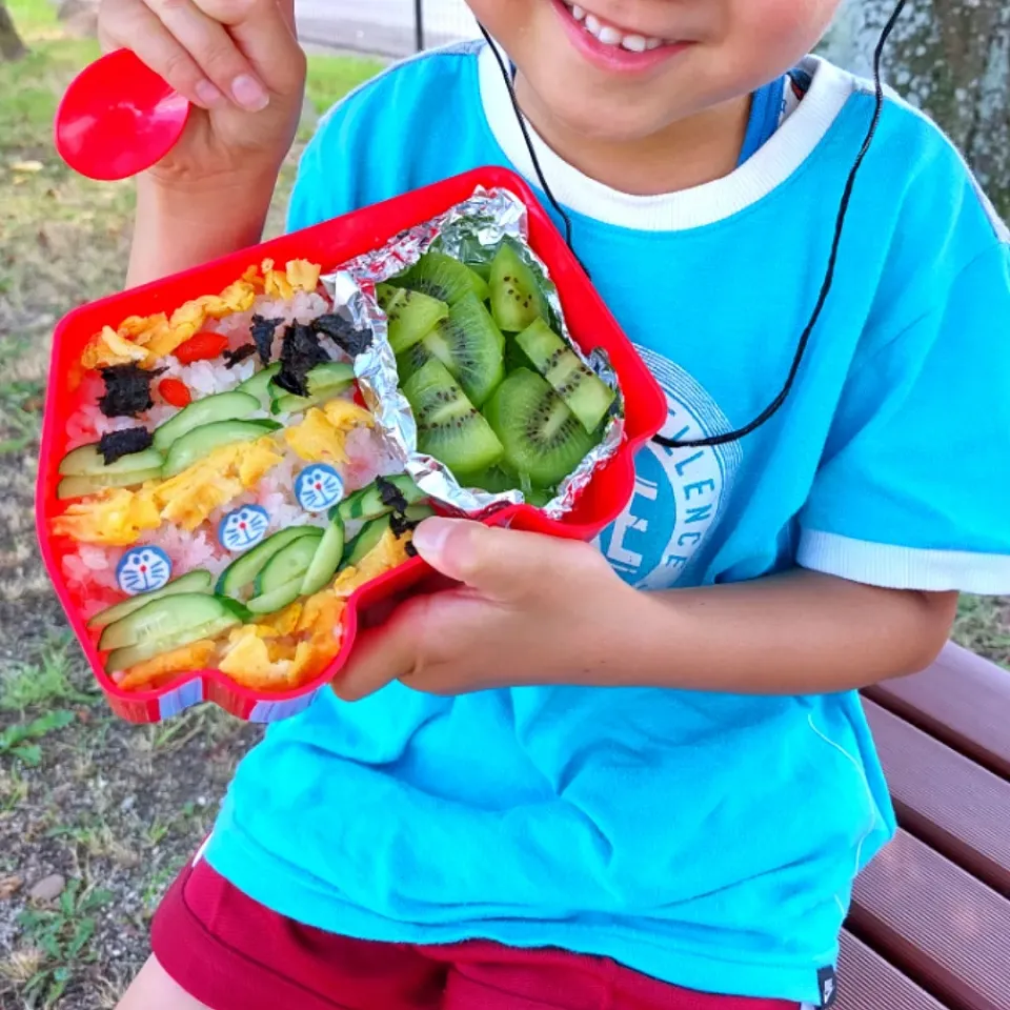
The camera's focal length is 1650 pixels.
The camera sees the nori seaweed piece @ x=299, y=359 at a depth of 51.3 centimetres.
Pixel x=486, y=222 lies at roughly 52.7 centimetres from the camera.
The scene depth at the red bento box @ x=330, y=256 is 52.7 centimetres.
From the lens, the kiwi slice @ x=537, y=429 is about 52.0 centimetres away.
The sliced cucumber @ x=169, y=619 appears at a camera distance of 46.5 centimetres.
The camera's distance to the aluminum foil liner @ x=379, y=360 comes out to 50.7 centimetres.
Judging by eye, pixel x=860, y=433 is 53.1 centimetres from the camera.
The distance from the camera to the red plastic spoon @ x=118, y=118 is 50.5 centimetres.
